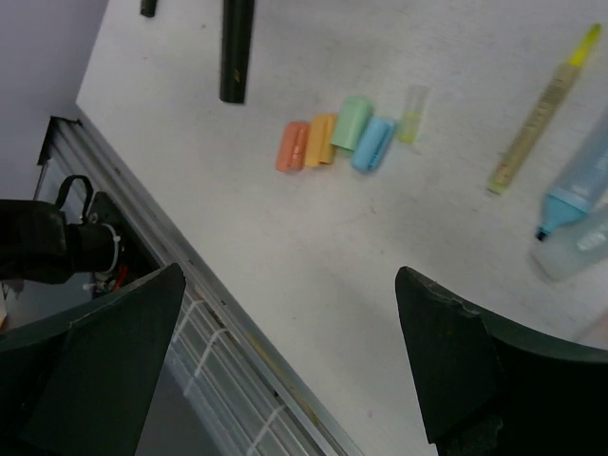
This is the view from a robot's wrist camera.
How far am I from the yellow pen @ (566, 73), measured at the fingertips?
About 8 inches.

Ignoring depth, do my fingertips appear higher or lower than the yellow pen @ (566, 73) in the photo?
Lower.

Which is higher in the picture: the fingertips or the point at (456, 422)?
The fingertips.

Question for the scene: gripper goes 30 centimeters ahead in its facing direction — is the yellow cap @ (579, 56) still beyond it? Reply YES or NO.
NO.

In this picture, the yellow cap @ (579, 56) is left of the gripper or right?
Right.

